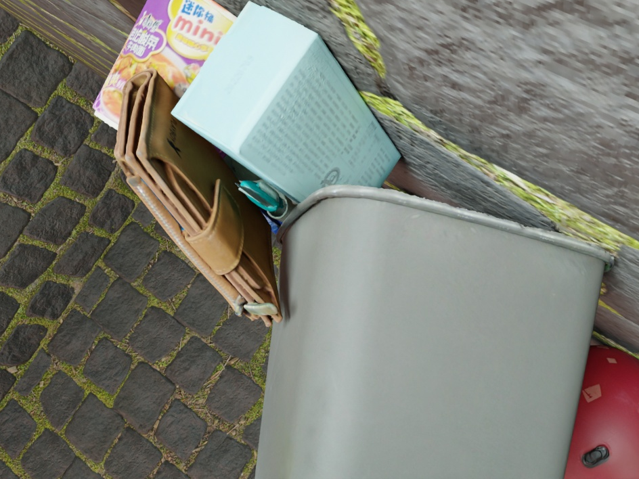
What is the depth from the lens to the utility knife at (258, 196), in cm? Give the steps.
Edges: (240, 180), (278, 210)
Physical size across the line of sight ≈ 2.8 cm
Size in the image = √((278 - 240)² + (210 - 180)²) = 48 px
Focal length ≈ 620 px
Distance from the camera = focal length · physical size / size in the image = 620 · 2.8 / 48 = 36.2 cm
